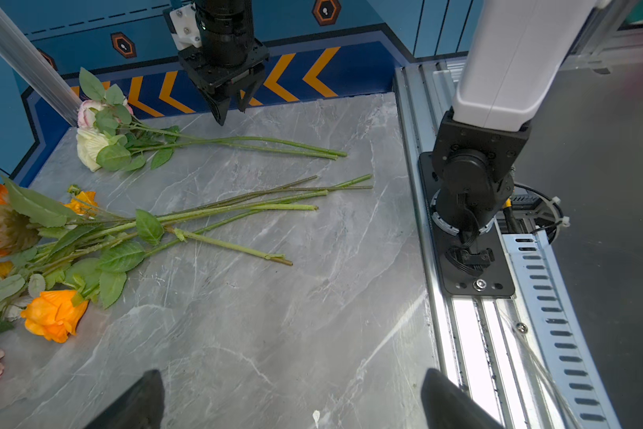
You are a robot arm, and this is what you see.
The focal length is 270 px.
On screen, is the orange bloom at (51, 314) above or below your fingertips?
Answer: The orange bloom at (51, 314) appears above the fingertips in the 2D image.
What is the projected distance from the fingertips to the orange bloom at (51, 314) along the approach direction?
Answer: It's 7.6 in.
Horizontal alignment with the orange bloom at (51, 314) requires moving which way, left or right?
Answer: For the orange bloom at (51, 314), it's left.
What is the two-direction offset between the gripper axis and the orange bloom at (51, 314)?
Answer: Go 11.6 in left and 5.7 in down.
